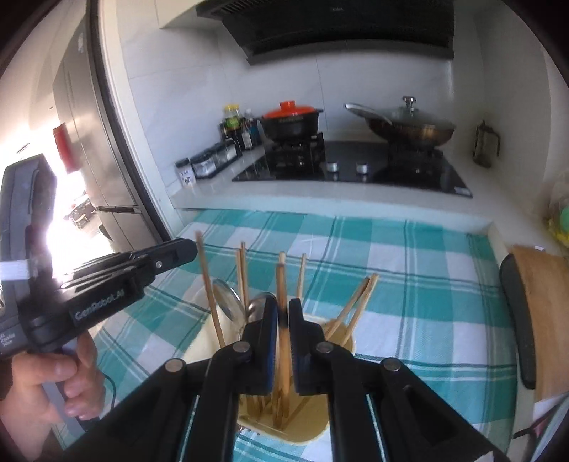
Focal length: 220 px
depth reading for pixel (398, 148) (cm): 56.2
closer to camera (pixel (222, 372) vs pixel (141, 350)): pixel (222, 372)
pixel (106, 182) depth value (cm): 78.6
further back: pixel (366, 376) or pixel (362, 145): pixel (362, 145)
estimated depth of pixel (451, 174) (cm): 50.8
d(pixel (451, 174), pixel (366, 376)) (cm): 72.4
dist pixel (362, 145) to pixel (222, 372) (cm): 92.3
